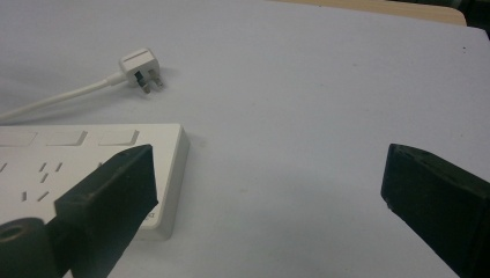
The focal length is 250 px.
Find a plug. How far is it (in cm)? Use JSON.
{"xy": [138, 64], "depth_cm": 25.0}
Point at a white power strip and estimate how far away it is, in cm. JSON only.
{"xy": [51, 154], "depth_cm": 19.3}
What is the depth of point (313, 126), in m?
0.224
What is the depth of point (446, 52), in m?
0.279
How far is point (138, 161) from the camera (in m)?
0.080
